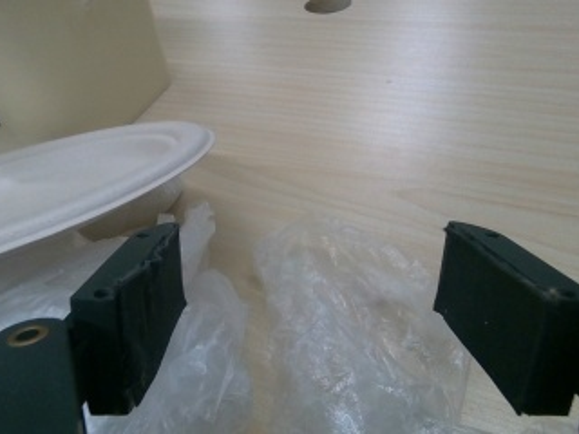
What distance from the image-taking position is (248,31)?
39.7cm

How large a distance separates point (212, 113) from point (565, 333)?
0.911 ft

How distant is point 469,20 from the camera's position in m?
0.360

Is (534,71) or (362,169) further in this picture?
(534,71)

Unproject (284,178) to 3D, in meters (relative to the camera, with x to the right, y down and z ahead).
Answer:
(-0.003, -0.024, 0.246)

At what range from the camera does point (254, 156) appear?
263mm

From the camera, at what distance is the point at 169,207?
0.238m

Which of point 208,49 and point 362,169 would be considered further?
point 208,49

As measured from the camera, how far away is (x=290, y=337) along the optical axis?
0.176 metres

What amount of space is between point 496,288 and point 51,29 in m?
0.263

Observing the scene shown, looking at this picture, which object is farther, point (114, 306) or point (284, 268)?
point (284, 268)

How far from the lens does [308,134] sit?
273 millimetres

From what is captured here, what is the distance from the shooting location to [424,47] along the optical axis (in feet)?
1.102

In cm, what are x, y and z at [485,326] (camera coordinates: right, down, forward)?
(4.1, 2.3, 8.2)

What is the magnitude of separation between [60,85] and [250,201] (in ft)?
0.465

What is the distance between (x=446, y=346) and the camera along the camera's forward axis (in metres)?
0.165

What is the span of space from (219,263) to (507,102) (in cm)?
22.3

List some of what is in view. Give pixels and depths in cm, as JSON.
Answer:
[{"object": "crumpled plastic bag", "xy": [344, 299], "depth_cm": 18.5}]
